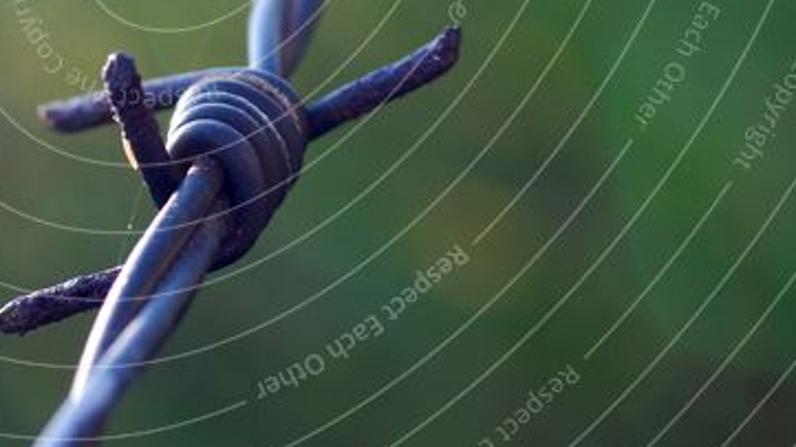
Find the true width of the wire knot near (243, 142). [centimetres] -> ~1.1 cm.
